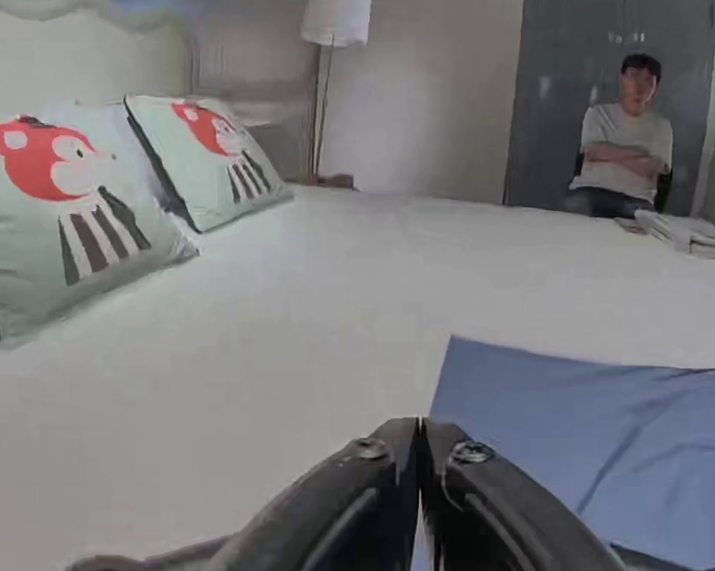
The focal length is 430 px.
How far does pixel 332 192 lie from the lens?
4.591 ft

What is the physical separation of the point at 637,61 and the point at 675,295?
148.7 cm

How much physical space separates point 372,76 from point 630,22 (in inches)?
72.49

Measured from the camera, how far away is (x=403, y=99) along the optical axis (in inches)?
107.34

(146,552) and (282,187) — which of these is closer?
(146,552)

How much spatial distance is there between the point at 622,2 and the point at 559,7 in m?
0.47

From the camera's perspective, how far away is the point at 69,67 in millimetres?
918

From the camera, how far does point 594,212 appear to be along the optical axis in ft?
4.86

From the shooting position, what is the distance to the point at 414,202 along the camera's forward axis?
4.304 feet

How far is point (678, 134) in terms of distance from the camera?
89.71 inches

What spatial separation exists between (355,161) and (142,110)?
7.055 feet

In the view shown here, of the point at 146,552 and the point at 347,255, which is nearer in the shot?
the point at 146,552

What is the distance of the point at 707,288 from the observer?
2.332 feet

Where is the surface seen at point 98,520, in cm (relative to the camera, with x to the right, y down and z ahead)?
(-21.8, 19.4, 28.6)

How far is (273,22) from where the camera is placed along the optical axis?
6.756 ft

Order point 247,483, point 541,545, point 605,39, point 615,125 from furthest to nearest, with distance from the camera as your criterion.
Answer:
point 605,39
point 615,125
point 247,483
point 541,545

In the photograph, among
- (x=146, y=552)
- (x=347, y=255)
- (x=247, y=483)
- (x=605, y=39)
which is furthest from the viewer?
(x=605, y=39)

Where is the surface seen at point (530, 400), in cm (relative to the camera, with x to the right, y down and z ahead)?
(18.6, 13.1, 44.0)

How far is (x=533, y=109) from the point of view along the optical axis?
2.53 metres

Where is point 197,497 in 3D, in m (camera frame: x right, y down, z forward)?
(-0.139, 0.178, 0.327)

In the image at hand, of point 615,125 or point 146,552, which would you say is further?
point 615,125

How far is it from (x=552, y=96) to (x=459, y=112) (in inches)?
25.54

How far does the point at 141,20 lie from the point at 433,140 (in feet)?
6.79
